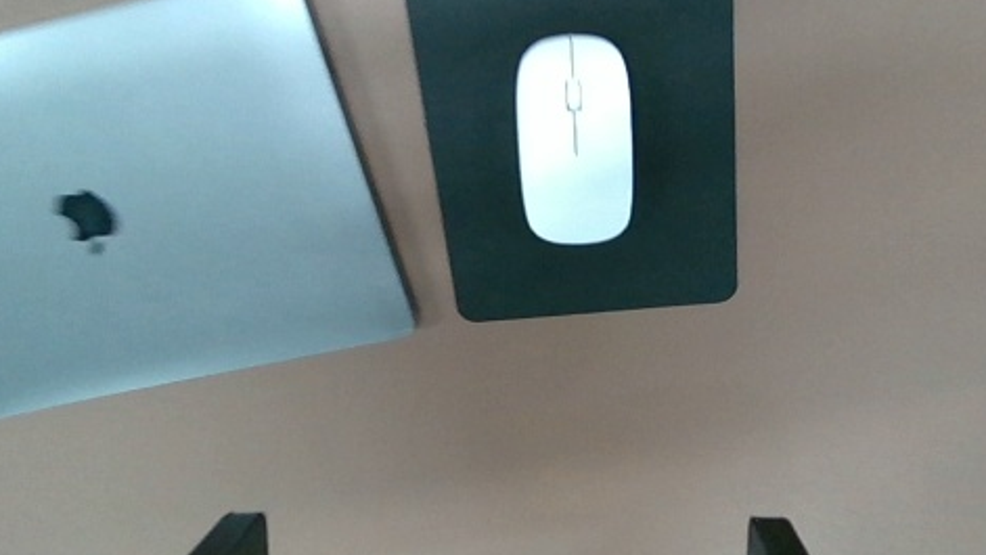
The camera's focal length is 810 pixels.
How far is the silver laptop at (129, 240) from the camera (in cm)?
45.8
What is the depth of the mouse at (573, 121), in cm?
43.4
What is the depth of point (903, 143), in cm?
43.3
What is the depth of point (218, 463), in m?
0.519
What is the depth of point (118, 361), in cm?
47.6
